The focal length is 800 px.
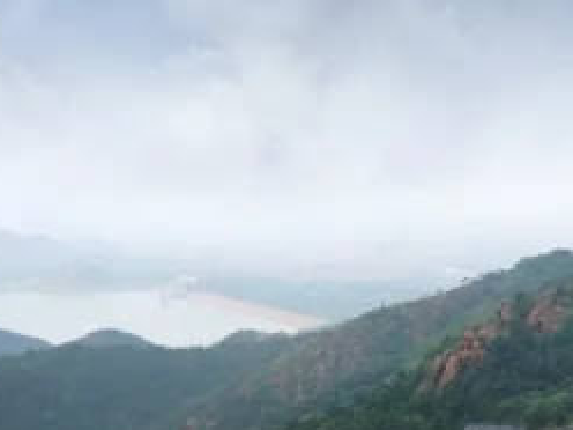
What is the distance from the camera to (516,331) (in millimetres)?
58479

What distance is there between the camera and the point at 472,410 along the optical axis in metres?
50.6

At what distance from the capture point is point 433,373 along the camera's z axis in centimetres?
5634

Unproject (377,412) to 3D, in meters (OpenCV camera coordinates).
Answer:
(6.16, 13.53, 52.96)

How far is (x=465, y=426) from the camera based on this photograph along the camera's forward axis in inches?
1855

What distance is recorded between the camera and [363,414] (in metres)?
52.9

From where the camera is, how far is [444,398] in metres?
52.7

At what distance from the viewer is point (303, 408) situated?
7593 cm

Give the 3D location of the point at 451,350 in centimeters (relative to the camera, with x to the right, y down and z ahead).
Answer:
(1198, 1003, 5760)

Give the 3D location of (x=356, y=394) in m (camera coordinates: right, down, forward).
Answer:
(6.34, 16.40, 70.86)

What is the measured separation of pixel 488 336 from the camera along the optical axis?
58216mm

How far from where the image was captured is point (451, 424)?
162ft
